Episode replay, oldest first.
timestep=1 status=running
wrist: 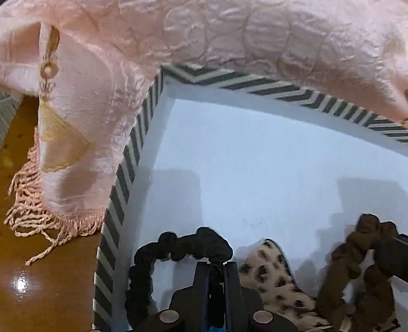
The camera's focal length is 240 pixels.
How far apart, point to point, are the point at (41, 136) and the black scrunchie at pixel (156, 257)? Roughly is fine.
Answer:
Roughly 10 cm
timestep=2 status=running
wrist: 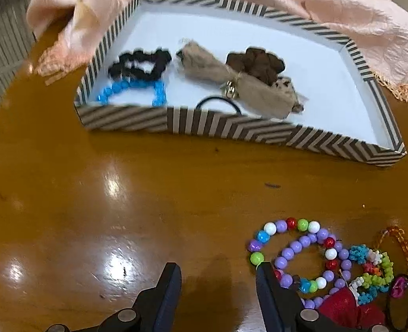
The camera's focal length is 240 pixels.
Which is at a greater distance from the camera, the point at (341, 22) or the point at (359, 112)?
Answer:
The point at (341, 22)
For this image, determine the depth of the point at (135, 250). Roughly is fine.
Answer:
Roughly 16 cm
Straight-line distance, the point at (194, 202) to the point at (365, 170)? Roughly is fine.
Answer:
Roughly 19 cm
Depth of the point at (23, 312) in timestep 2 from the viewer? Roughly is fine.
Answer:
Roughly 12 cm
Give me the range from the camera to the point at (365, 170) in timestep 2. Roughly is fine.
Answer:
Roughly 22 cm
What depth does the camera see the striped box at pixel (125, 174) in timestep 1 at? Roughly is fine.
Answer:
Roughly 13 cm
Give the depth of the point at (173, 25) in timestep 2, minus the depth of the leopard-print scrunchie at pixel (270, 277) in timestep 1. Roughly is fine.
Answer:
17 cm
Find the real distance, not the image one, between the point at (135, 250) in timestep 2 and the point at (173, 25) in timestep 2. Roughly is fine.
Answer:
Roughly 28 cm
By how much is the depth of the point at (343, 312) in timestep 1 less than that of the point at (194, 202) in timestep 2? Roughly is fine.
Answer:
8 cm
